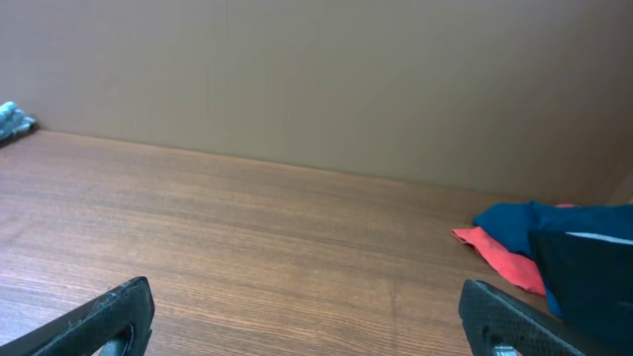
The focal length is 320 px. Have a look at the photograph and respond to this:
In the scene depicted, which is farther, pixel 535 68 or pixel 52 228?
pixel 535 68

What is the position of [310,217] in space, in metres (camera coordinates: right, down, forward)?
(-0.005, 0.058, 0.464)

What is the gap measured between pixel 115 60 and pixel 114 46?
0.024 m

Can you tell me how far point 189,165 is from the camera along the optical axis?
0.575 metres

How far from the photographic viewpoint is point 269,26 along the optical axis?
51.0 centimetres

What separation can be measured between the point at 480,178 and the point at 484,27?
10.01 inches

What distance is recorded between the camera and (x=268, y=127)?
23.13 inches

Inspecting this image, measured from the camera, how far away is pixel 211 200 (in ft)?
1.572

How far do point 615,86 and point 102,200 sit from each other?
778 millimetres

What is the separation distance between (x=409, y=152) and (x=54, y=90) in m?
0.684

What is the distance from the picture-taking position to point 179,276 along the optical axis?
0.337m

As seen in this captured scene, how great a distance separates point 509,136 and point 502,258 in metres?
0.231

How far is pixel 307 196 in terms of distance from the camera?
0.521 m

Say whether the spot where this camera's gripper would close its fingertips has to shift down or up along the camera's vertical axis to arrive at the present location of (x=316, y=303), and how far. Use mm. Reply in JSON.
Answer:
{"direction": "down", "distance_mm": 93}

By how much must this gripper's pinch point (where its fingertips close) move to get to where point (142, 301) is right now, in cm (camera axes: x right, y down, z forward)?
(-4.8, 0.0, -0.6)

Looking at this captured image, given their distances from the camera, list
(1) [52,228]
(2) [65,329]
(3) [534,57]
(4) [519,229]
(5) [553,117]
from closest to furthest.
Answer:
(2) [65,329] < (1) [52,228] < (4) [519,229] < (3) [534,57] < (5) [553,117]

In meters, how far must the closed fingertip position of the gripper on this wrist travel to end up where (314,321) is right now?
0.233

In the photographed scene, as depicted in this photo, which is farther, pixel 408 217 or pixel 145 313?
pixel 408 217

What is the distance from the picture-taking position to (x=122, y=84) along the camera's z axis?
1.932 ft

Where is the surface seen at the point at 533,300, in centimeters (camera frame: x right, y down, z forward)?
(24.9, 14.0, 36.0)

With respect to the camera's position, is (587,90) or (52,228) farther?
(587,90)

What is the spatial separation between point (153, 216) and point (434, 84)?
1.527 feet

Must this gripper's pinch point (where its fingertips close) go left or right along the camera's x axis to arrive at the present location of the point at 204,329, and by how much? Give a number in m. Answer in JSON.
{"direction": "left", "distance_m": 0.097}

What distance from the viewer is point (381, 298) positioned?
1.111 ft

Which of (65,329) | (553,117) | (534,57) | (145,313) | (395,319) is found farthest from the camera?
(553,117)

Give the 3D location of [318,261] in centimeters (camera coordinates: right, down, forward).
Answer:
(0.6, 10.1, 38.2)

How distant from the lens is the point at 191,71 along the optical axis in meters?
0.561
